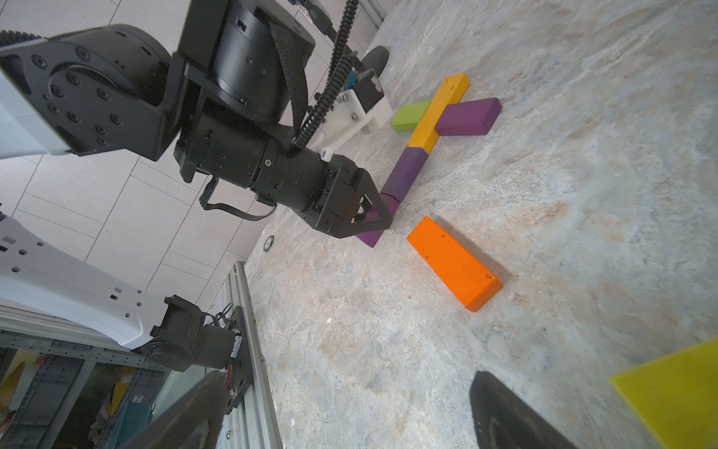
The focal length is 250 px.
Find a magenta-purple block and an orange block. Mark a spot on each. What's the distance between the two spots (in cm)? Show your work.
Magenta-purple block: pixel (467, 119), depth: about 25.5 cm
Orange block: pixel (472, 283), depth: about 18.4 cm
Gap in the image plane: about 14.6 cm
Depth gap = 25.5 - 18.4 = 7.1 cm
Straight-line distance = sqrt(gap in the image plane^2 + depth gap^2) = sqrt(14.6^2 + 7.1^2) = 16.2 cm
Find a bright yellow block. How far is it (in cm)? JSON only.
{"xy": [452, 89], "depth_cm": 29.2}
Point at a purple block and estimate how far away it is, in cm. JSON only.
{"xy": [412, 159], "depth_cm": 29.5}
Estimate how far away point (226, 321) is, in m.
0.538
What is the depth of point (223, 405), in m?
0.089
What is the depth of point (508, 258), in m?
0.188
